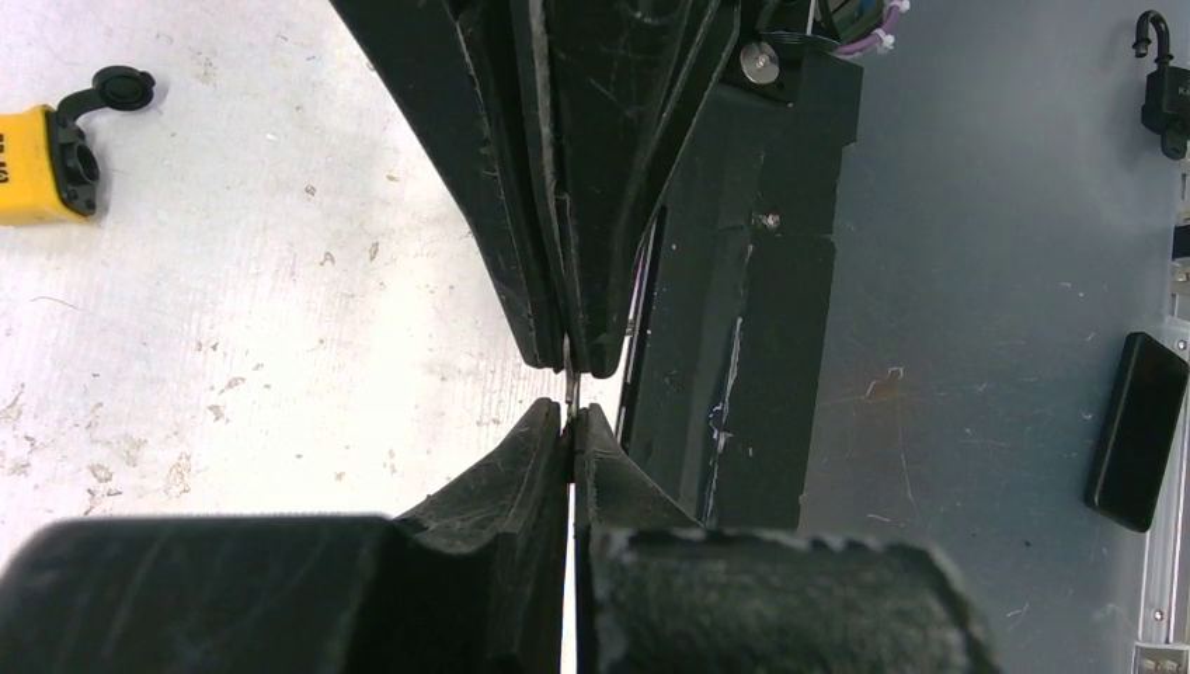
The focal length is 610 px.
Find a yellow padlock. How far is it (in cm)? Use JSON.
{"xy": [51, 174], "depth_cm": 25.9}
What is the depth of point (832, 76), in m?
0.432
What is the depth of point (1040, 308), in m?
0.501
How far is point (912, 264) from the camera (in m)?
0.455
